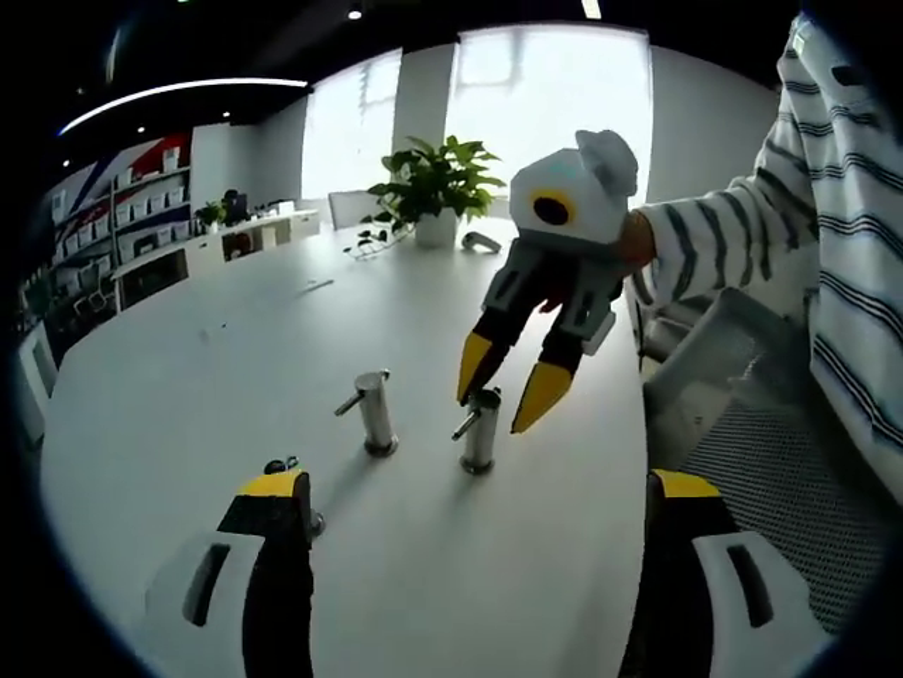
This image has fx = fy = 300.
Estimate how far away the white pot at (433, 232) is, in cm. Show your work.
Real span ≈ 12.1 cm
Edges: (416, 228), (456, 228)
Apparent span = 456 − 416 = 40 px
Depth = focal length × real span / apparent span = 300 × 12.1 / 40 = 90.8 cm
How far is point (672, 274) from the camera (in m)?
0.22
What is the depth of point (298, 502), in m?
0.08
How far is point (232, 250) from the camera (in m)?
2.69
